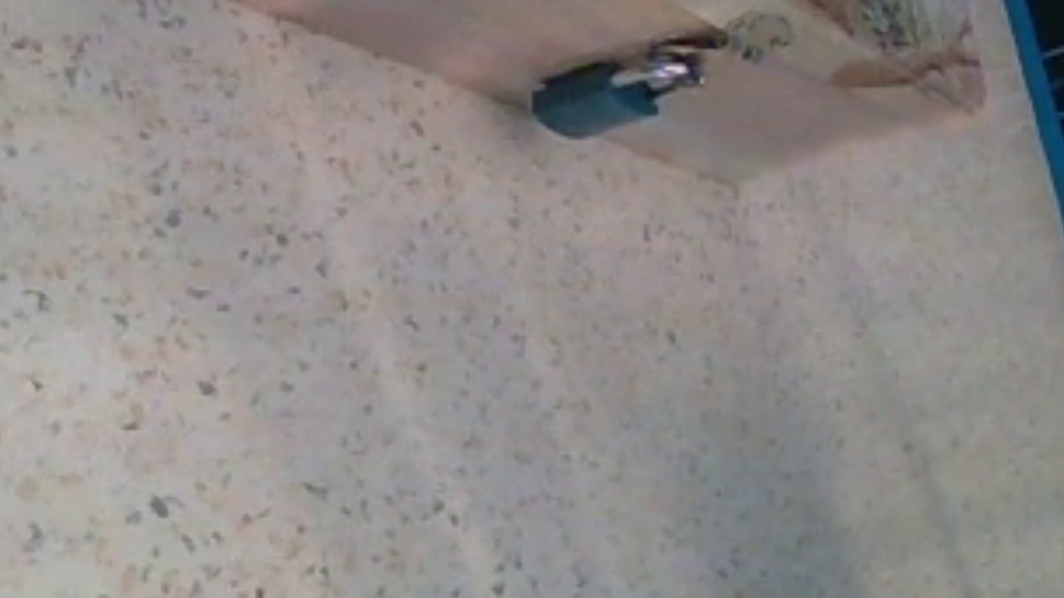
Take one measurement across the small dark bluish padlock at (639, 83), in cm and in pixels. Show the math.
Actual size ~ 4.5 cm
Edges: (538, 117), (701, 63)
Size in pixels = sqrt((701 - 538)**2 + (117 - 63)**2) = 172 px
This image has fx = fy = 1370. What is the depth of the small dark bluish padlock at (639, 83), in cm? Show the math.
Distance from the camera = focal length * actual size / size in pixels = 1370 * 4.5 / 172 = 35.8 cm
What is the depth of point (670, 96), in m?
0.370
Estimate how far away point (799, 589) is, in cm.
41.7
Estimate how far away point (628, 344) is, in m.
0.387
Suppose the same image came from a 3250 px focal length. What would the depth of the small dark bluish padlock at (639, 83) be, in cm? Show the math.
Distance from the camera = focal length * actual size / size in pixels = 3250 * 4.5 / 172 = 85.0 cm
